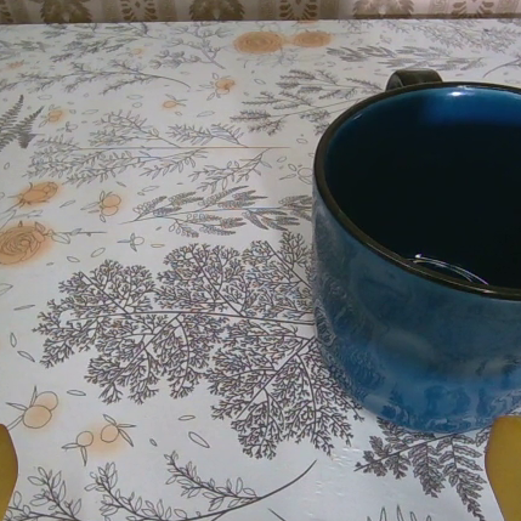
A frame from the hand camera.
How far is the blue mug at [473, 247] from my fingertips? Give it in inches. I estimate 5.3 inches.
